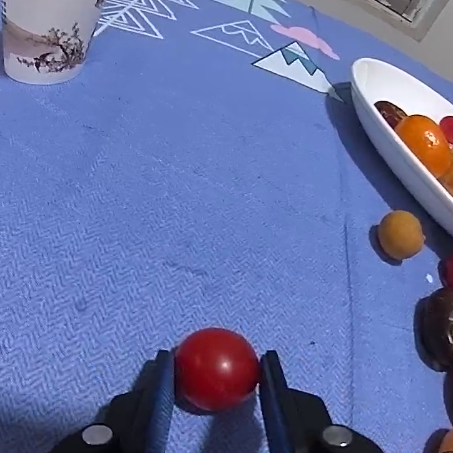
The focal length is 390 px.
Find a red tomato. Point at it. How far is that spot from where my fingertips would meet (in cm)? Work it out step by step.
Where the fingertips would meet: at (214, 369), depth ~ 13.1 cm
Red tomato: at (217, 368), depth ~ 11.1 cm
Ahead = object depth - fingertip depth = 11.1 - 13.1 = -2.0 cm
Right of the fingertips ~ 0.1 cm
Down from the fingertips ~ -0.5 cm
Total distance = sqrt(ahead**2 + right**2 + down**2) = sqrt((-2.0)**2 + 0.1**2 + (-0.5)**2) = 2.1 cm
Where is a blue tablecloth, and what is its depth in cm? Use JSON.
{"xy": [34, 233], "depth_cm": 13.7}
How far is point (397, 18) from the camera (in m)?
1.085
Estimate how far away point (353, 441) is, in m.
0.074
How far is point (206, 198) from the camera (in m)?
0.180
